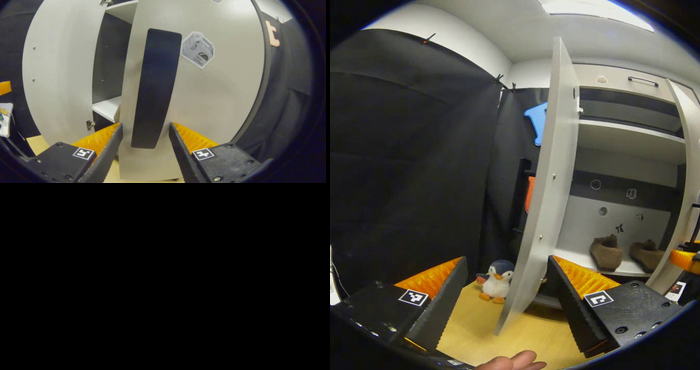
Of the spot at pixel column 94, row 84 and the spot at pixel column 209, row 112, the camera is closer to the spot at pixel column 209, row 112.
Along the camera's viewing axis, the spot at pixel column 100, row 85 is 400 mm out.
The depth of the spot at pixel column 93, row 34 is 273 mm.
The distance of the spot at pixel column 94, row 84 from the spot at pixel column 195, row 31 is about 395 mm.
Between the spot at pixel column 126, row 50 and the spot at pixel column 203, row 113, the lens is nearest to the spot at pixel column 203, row 113.
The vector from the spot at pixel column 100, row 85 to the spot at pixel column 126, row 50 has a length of 237 mm.
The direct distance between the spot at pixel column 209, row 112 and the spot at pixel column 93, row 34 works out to 406 mm.
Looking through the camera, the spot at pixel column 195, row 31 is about 120 mm away.
